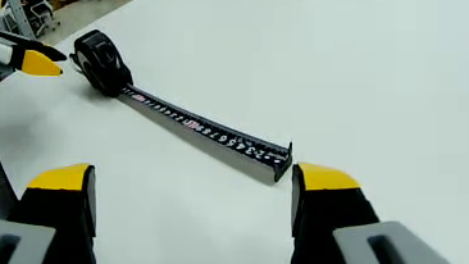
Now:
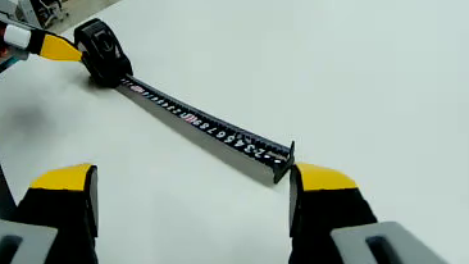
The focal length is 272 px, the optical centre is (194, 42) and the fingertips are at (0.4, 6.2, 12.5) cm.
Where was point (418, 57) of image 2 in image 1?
[407, 59]
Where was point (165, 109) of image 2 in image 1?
[168, 116]
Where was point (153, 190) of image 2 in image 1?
[153, 193]
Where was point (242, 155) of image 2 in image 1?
[244, 157]
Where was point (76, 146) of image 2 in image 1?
[78, 153]
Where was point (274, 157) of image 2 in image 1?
[274, 157]
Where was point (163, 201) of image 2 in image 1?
[163, 204]
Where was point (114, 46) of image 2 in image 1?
[115, 57]
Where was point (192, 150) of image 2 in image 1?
[194, 154]
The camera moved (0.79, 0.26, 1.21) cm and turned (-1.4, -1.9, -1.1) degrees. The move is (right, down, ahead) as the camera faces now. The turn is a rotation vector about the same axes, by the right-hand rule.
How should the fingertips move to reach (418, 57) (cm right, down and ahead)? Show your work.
In image 1: (407, 59)
Lens distortion: too large to triangulate
Depth ≈ 21.8 cm
Right of the camera ≈ 23.9 cm
Down from the camera ≈ 1.6 cm
From the fingertips = (right, down, depth) - fingertips = (23.9, 1.6, 21.8) - (0.4, 6.2, 12.5) = (23.5, -4.6, 9.3) cm
Between the fingers? no
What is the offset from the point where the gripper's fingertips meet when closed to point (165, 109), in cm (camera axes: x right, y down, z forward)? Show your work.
In image 1: (168, 116)
Lens distortion: too large to triangulate
Depth ≈ 26.2 cm
Right of the camera ≈ -2.8 cm
Down from the camera ≈ 6.7 cm
From the fingertips = (right, down, depth) - fingertips = (-2.8, 6.7, 26.2) - (0.4, 6.2, 12.5) = (-3.2, 0.5, 13.7) cm
Between the fingers? no
